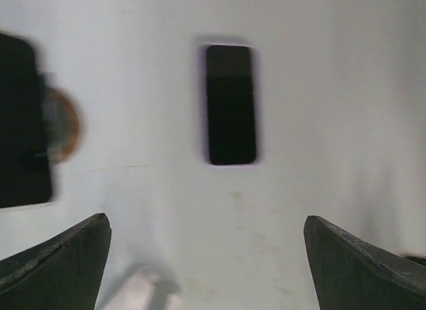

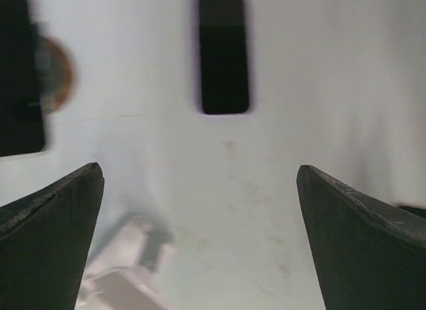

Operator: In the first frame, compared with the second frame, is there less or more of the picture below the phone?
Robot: less
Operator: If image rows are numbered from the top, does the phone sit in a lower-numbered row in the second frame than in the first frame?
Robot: yes
